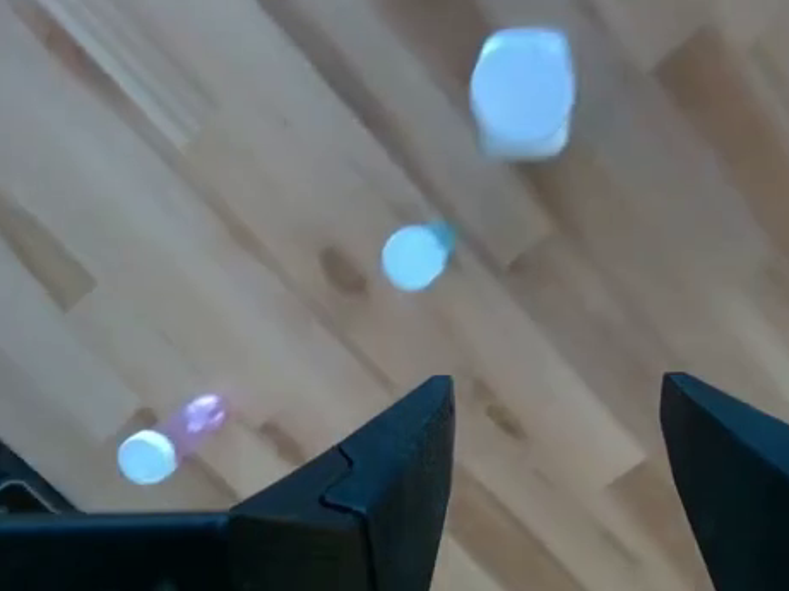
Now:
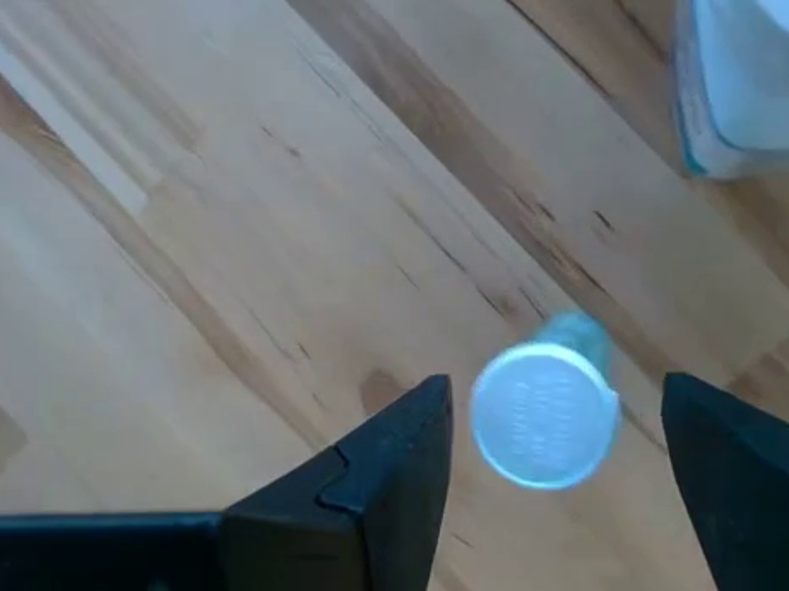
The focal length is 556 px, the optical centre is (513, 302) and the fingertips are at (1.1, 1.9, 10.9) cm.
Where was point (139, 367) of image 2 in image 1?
[181, 242]
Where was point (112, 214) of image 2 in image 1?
[162, 145]
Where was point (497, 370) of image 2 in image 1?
[394, 238]
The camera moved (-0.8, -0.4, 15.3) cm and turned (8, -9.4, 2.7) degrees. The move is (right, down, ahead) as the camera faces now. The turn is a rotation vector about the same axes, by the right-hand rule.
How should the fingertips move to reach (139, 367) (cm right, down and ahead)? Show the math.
Same point in image 1: (181, 242)
Lens distortion: small
Without the rotation = (181, 242) rotated by (-8, 9.4, -2.7) degrees = (295, 334)
Parallax in x = 295 - 139 = 156 px
Pixels from centre = 295 - 513 = -218 px
Depth = (focal length * move right - pixels from centre * move ahead) / parallax = (556 * (-0.8) - (-218) * 15.3) / 156 = (-444.8 - (-3335.4)) / 156 = 2890.6 / 156 = 18.5 cm
Right of the camera: about -12.6 cm
Down from the camera: about 2.2 cm
Offset = (right, down, depth) - fingertips = (-12.6, 2.2, 18.5) - (1.1, 1.9, 10.9) = (-13.7, 0.3, 7.6) cm
Between the fingers? no
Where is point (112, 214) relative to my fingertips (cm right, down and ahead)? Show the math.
Same point in image 1: (162, 145)
Lens distortion: small
Without the rotation = (162, 145) rotated by (-8, 9.4, -2.7) degrees = (281, 248)
Parallax in x = 281 - 112 = 169 px
Pixels from centre = 281 - 513 = -232 px
Depth = (focal length * move right - pixels from centre * move ahead) / parallax = (556 * (-0.8) - (-232) * 15.3) / 169 = (-444.8 - (-3549.6)) / 169 = 3104.8 / 169 = 18.4 cm
Right of the camera: about -13.5 cm
Down from the camera: about -2.9 cm
Offset = (right, down, depth) - fingertips = (-13.5, -2.9, 18.4) - (1.1, 1.9, 10.9) = (-14.6, -4.8, 7.5) cm
Between the fingers? no
